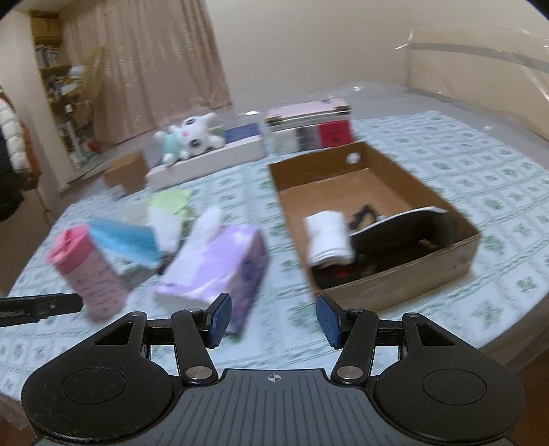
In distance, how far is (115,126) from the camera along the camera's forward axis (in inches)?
76.54

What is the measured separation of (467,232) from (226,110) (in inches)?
69.81

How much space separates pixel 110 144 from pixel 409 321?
2.725 meters

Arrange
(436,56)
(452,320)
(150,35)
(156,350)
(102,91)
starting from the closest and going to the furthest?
(452,320) → (156,350) → (436,56) → (150,35) → (102,91)

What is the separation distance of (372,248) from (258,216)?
23.7 cm

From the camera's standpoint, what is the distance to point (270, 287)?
33.3 cm

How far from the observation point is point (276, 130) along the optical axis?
67.2 cm

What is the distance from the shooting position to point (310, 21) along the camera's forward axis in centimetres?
111.6

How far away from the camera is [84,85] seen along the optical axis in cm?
126.2

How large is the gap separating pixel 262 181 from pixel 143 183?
0.452 m

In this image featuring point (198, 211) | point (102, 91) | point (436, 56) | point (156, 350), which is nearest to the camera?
point (156, 350)

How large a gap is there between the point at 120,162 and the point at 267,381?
3.075ft

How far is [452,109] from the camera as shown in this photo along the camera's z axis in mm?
858

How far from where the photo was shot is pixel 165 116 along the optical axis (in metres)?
1.989

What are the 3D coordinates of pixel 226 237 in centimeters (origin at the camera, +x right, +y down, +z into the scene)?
(-6.0, 0.0, 32.3)

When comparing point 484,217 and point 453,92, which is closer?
point 484,217

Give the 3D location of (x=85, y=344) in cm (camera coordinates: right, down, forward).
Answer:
(-5.6, 3.2, 5.6)

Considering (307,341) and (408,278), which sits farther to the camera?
(307,341)

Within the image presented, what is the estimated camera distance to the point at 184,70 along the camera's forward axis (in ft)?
5.870

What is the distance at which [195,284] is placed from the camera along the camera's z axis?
26.6 centimetres

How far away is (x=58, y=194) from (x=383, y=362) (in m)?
2.235

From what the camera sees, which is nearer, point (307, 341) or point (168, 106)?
point (307, 341)

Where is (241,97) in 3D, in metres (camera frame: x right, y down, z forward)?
(-0.192, -0.838, 1.379)
